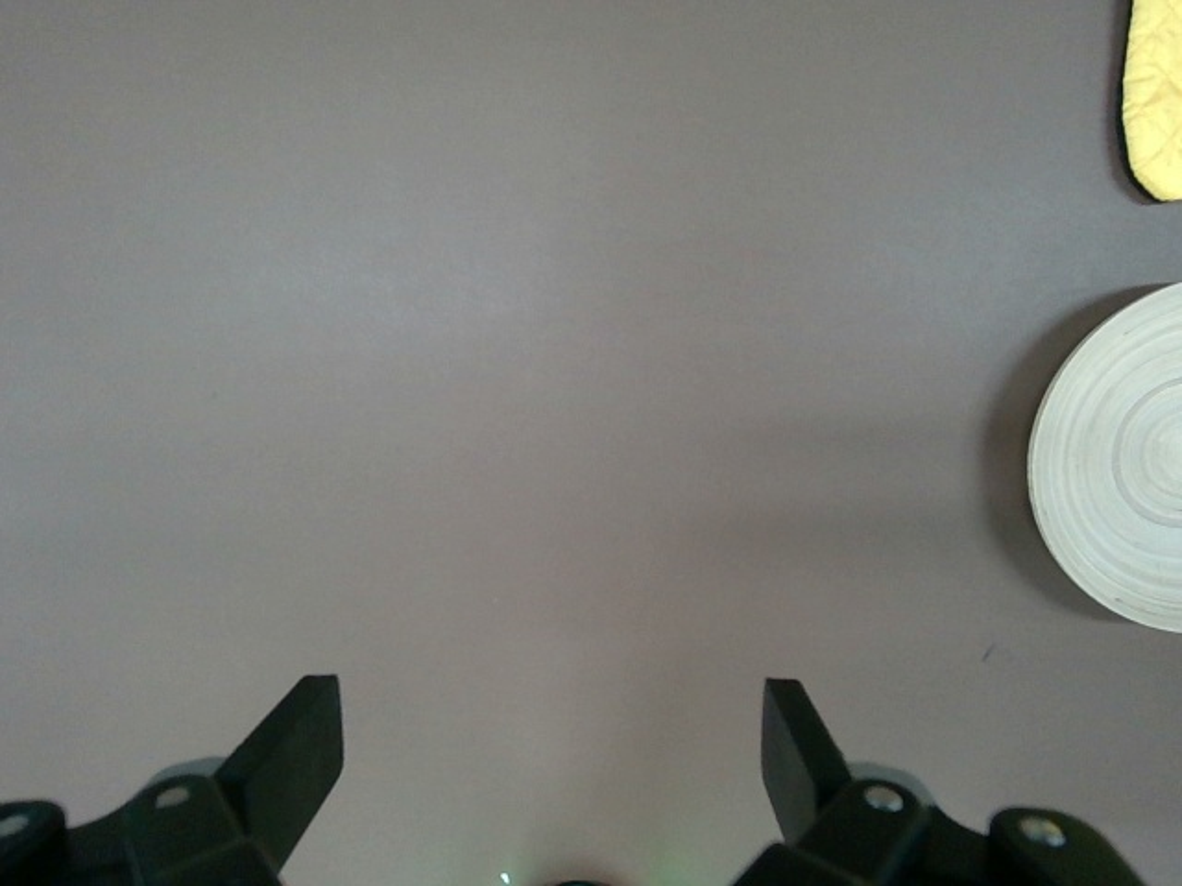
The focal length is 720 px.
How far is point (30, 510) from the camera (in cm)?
68.4
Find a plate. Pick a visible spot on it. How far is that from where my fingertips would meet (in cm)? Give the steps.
Where the fingertips would meet: at (551, 721), depth ~ 16.4 cm
Plate: at (1116, 462), depth ~ 61.2 cm
Ahead = object depth - fingertip depth = 61.2 - 16.4 = 44.8 cm
Right of the fingertips ~ 45.9 cm
Down from the fingertips ~ -5.2 cm
Total distance = sqrt(ahead**2 + right**2 + down**2) = sqrt(44.8**2 + 45.9**2 + (-5.2)**2) = 64.3 cm
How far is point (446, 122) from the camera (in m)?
0.611
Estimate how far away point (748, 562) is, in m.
0.660
